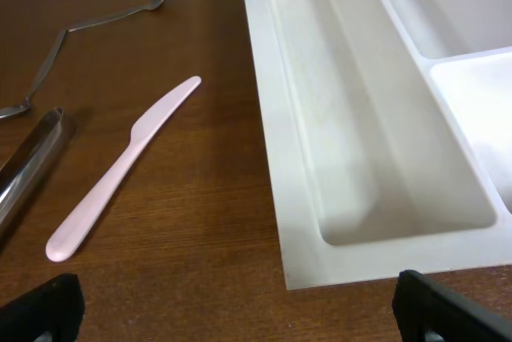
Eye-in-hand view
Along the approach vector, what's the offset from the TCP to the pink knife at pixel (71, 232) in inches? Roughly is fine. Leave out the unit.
4
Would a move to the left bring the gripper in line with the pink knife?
Yes.
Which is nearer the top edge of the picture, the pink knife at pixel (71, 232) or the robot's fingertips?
The pink knife at pixel (71, 232).
